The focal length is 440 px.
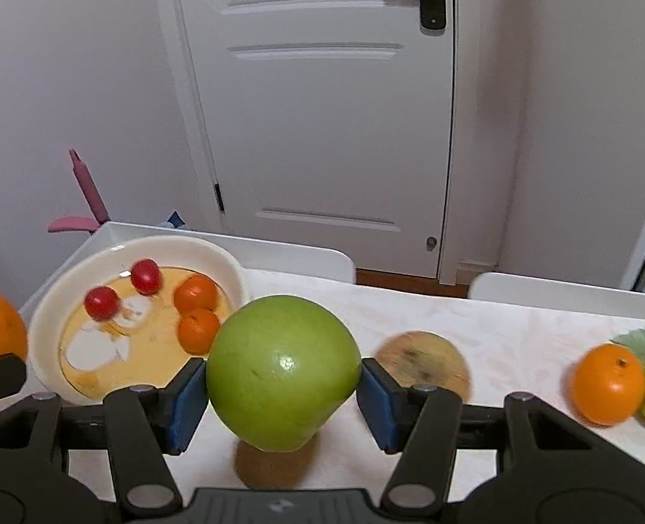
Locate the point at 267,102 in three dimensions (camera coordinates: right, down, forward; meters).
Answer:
(-0.154, -0.464, 1.235)

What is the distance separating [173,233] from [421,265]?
1.15 metres

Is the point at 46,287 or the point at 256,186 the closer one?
the point at 46,287

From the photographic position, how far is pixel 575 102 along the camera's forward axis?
1.920 ft

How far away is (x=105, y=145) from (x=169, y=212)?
358 millimetres

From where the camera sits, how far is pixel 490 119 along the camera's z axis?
108.9 centimetres

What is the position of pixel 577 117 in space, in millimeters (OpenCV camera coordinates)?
(400, -221, 584)

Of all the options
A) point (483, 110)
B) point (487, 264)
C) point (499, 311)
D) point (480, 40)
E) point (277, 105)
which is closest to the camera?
point (499, 311)

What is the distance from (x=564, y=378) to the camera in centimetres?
30.5

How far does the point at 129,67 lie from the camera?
1034 millimetres

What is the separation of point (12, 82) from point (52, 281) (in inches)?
24.51

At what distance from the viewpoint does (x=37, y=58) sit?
0.73 m

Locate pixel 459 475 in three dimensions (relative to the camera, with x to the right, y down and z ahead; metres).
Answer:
(0.090, 0.135, 0.251)

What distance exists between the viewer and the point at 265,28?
1088 mm

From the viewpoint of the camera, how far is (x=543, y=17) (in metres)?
0.74

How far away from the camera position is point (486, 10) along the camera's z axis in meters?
0.91

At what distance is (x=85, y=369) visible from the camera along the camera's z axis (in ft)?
1.07

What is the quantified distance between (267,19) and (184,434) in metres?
1.20

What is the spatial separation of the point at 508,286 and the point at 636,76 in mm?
279

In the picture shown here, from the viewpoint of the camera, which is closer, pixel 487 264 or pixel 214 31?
pixel 214 31

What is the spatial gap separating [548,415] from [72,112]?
1.08m

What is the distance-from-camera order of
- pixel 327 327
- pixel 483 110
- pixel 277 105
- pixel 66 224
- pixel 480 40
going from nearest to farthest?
1. pixel 327 327
2. pixel 66 224
3. pixel 480 40
4. pixel 483 110
5. pixel 277 105
